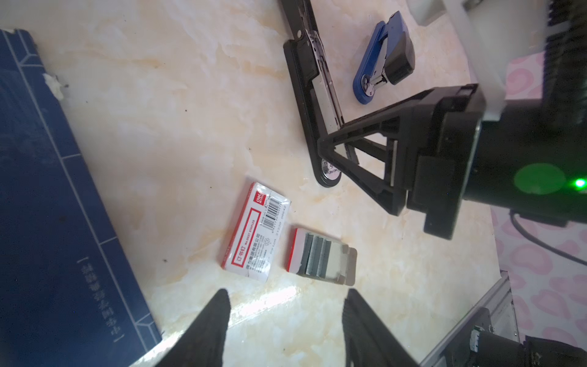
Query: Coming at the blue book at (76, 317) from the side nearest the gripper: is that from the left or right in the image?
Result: Right
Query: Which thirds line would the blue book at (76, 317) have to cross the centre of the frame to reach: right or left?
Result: Right
